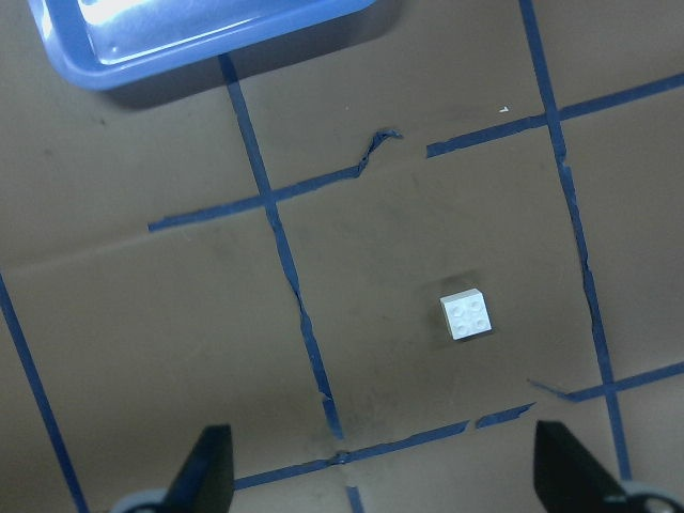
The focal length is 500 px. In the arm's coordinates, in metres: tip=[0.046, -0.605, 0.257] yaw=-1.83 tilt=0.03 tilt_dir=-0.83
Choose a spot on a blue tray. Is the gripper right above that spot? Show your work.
Blue tray: pixel (103, 43)
Going straight down, the gripper lands at: (353, 300)
Offset right in the picture ≈ -0.195 m
Offset up in the picture ≈ 0.212 m
Picture right, in the arm's axes = (cos(yaw), sin(yaw)) = (cos(-1.83), sin(-1.83)) = (-0.256, -0.967)
Picture up, in the arm's axes = (-sin(yaw), cos(yaw)) = (0.967, -0.256)
Move = offset right × picture right + offset up × picture up = -0.195 × (-0.256, -0.967) + 0.212 × (0.967, -0.256) = (0.255, 0.134) m
Goal = tip + move = (0.046, -0.605) + (0.255, 0.134) = (0.301, -0.471) m
Length of the move = √(0.255² + 0.134²) = 0.288 m
Lined up (within 0.02 m)? 0.288 ≥ 0.02, so no
